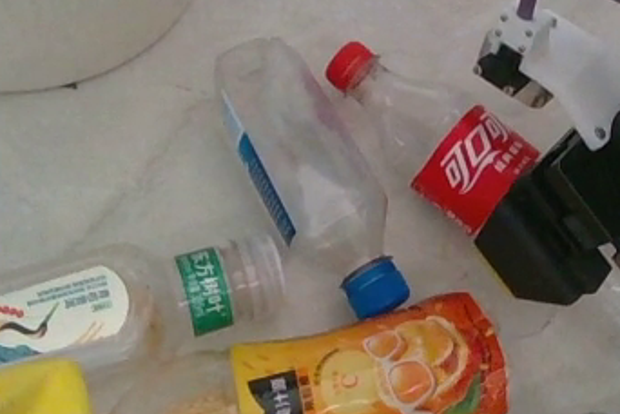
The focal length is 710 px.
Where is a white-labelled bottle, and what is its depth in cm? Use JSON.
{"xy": [66, 316], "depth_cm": 29.9}
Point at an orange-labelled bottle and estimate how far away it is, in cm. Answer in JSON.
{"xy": [374, 380], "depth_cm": 31.4}
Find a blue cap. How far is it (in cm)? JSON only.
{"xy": [376, 289], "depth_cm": 35.7}
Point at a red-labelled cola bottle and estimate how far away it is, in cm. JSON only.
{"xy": [463, 166], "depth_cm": 37.3}
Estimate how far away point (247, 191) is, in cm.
40.8
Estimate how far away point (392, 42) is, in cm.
48.1
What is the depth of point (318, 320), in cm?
38.0
